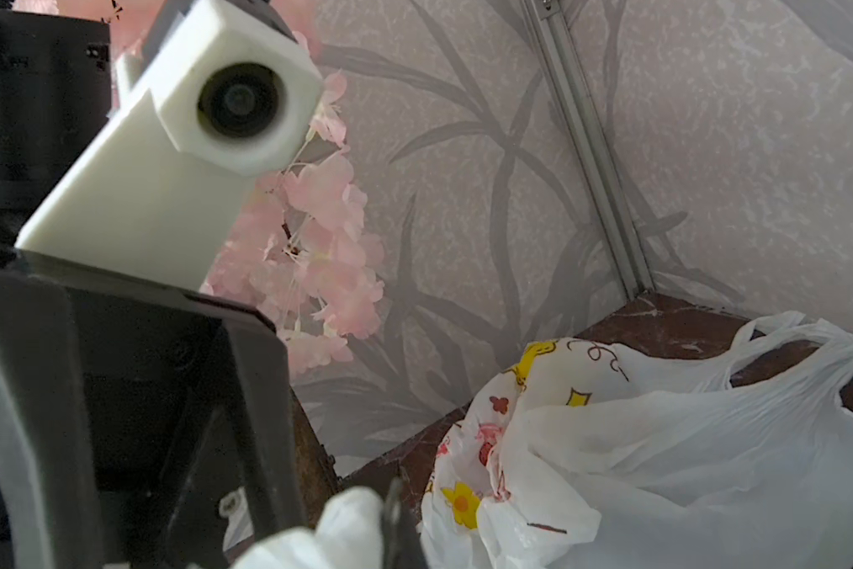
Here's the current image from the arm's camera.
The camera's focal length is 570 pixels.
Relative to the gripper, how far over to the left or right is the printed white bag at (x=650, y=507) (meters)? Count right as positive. 0.186
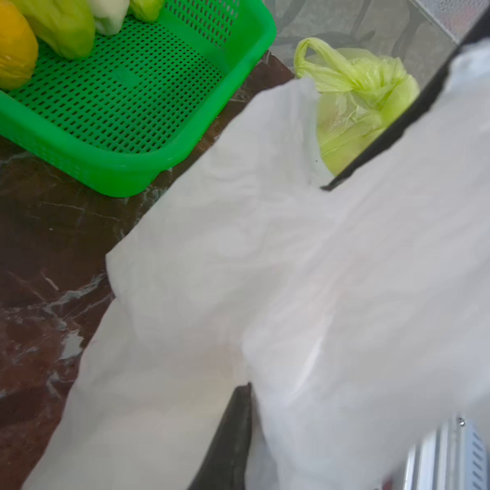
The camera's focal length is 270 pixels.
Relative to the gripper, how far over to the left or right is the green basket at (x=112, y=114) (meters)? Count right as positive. -0.180
